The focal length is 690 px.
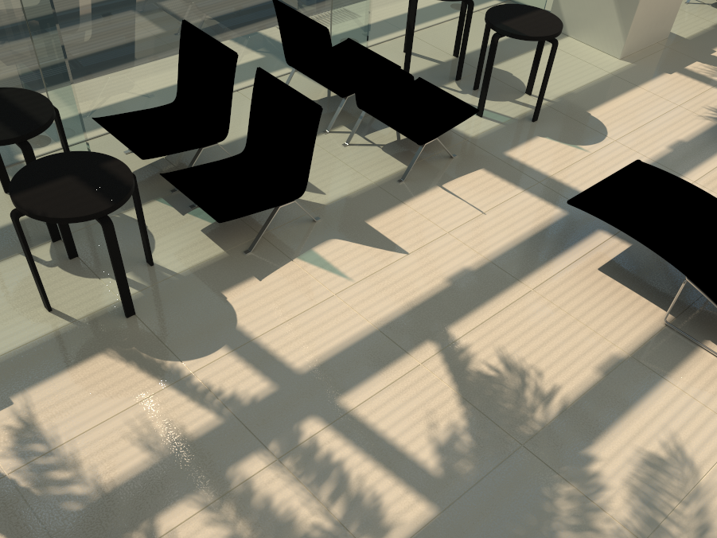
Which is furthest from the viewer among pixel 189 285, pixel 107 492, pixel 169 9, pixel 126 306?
pixel 169 9

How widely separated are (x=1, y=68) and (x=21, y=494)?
3.25 m

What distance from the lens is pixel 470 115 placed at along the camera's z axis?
19.9 ft

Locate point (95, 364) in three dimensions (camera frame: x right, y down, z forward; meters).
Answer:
(-1.57, 0.57, 4.13)

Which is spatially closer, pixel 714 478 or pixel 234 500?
pixel 234 500

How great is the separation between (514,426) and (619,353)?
1.02m

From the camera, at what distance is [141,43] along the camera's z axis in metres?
5.96

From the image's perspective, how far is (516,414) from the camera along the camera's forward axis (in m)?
4.04

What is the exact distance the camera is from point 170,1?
597cm

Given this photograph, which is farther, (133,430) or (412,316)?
(412,316)

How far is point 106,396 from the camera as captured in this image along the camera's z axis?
395 centimetres

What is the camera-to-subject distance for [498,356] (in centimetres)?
440

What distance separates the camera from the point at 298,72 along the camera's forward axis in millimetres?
7211

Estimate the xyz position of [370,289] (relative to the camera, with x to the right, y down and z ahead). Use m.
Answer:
(0.08, 0.14, 4.83)

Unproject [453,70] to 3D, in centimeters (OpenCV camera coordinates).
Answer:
(97, -197, 749)

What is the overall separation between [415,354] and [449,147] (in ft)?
8.37

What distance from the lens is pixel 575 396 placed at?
13.7 ft

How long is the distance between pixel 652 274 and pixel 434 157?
208 cm

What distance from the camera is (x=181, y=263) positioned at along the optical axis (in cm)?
490

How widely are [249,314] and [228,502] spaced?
1417 millimetres

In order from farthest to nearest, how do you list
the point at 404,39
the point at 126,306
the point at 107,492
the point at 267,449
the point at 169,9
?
the point at 404,39 → the point at 169,9 → the point at 126,306 → the point at 267,449 → the point at 107,492

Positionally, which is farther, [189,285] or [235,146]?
[235,146]

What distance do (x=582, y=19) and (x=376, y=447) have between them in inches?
242
